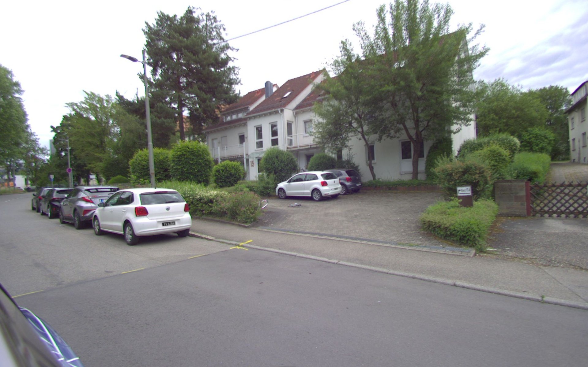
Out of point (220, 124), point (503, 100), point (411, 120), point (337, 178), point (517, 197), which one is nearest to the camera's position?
point (517, 197)

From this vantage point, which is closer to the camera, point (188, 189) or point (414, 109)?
point (188, 189)

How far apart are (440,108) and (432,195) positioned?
1008 centimetres

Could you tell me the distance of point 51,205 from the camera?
1050 cm

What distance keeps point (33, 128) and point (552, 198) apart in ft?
314

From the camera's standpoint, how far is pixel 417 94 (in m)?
16.9

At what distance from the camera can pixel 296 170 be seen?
16170 mm

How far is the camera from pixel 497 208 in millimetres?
6642

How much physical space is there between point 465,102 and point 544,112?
27700 millimetres

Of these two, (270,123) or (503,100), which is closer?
(270,123)

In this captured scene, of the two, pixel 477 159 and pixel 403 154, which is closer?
pixel 477 159

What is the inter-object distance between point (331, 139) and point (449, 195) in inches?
566

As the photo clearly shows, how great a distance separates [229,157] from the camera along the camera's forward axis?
1926 cm

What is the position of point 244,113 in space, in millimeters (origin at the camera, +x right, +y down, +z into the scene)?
(-4377, -6543, 29704)

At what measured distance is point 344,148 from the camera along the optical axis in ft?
59.0

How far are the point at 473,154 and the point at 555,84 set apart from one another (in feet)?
251

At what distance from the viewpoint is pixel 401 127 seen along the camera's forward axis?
19.4 metres

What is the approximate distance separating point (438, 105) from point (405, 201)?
1215 centimetres

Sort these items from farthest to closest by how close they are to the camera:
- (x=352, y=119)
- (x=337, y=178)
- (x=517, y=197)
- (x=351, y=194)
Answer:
(x=352, y=119) > (x=337, y=178) > (x=351, y=194) > (x=517, y=197)

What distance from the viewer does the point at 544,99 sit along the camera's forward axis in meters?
36.2

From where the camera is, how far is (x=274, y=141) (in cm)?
1900

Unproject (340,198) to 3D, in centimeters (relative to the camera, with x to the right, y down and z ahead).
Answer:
(159, 47, 963)

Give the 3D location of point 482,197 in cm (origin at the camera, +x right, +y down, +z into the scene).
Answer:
(391, 29, 621)
